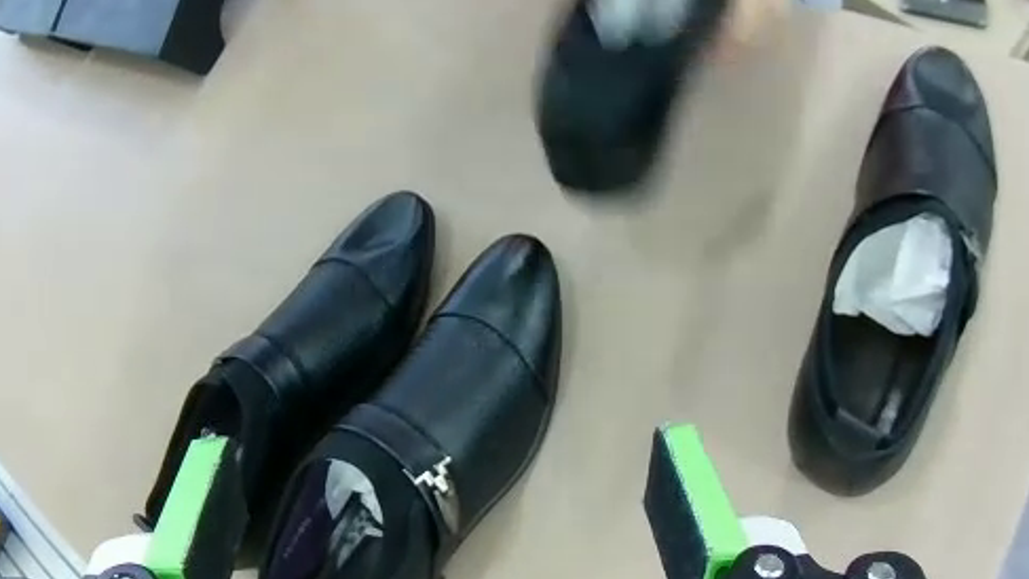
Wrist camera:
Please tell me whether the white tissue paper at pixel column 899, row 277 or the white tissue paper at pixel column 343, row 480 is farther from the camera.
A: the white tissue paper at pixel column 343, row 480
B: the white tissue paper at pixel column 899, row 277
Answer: A: the white tissue paper at pixel column 343, row 480
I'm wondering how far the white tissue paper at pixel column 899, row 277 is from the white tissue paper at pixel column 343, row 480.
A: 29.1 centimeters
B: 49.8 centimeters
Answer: A: 29.1 centimeters
